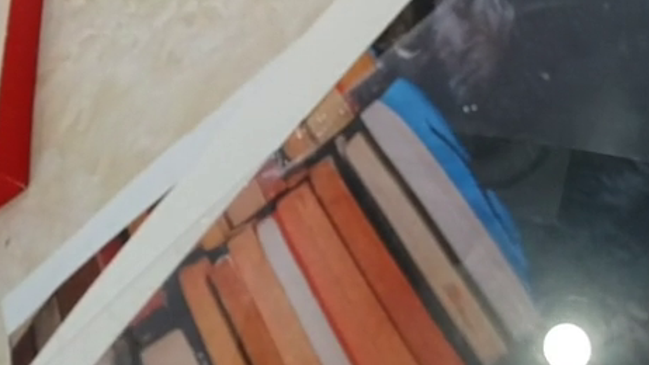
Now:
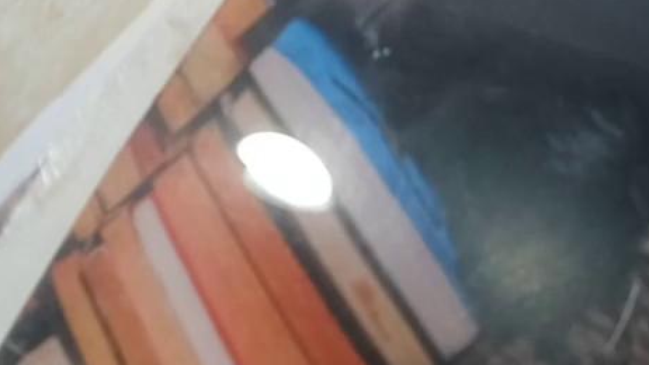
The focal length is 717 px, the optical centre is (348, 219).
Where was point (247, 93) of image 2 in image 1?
[358, 135]
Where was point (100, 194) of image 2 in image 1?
[227, 214]
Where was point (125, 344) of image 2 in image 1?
[244, 334]
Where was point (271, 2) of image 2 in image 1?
[379, 63]
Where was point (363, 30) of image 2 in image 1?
[455, 89]
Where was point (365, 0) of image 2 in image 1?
[457, 66]
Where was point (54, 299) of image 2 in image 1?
[180, 298]
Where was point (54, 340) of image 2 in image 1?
[178, 332]
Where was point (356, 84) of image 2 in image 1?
[449, 132]
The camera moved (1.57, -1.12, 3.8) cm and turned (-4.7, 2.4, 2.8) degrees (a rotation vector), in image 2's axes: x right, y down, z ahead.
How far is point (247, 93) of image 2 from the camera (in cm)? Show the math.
Same point in image 1: (358, 135)
Lens distortion: small
Without the rotation = (358, 135) rotated by (4.7, -2.4, -2.8) degrees = (322, 75)
Parallax in x = 322 - 247 = 75 px
Pixels from centre = 322 - 348 = -26 px
Depth = (focal length * move right - pixels from centre * move ahead) / parallax = (717 * 1.57 - (-26) * 3.8) / 75 = (1125.69 - (-98.8)) / 75 = 1224.49 / 75 = 16.3 cm
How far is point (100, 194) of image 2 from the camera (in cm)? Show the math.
Same point in image 1: (227, 214)
Lens distortion: too large to triangulate
Depth ≈ 17.8 cm
